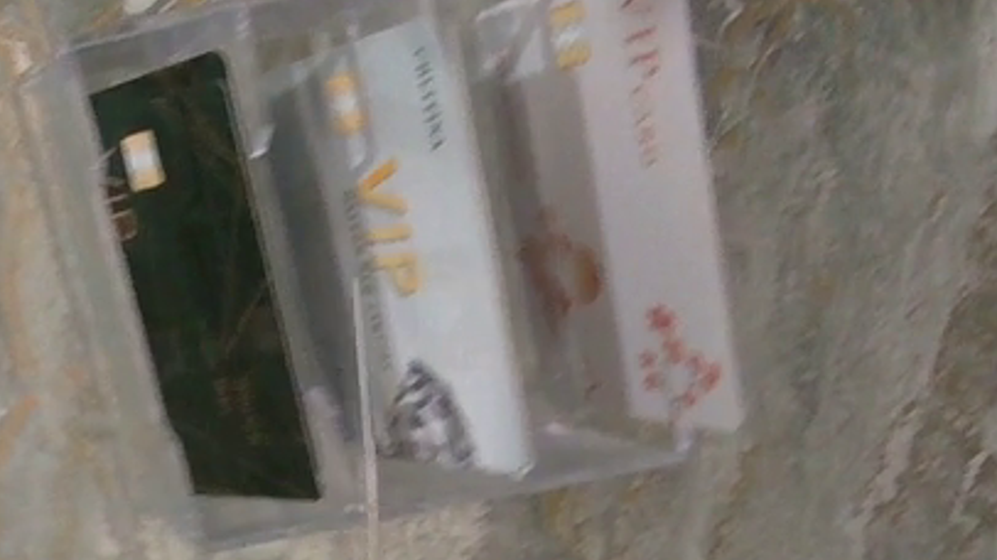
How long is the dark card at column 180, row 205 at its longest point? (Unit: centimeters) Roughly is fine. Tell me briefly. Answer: around 9 centimeters
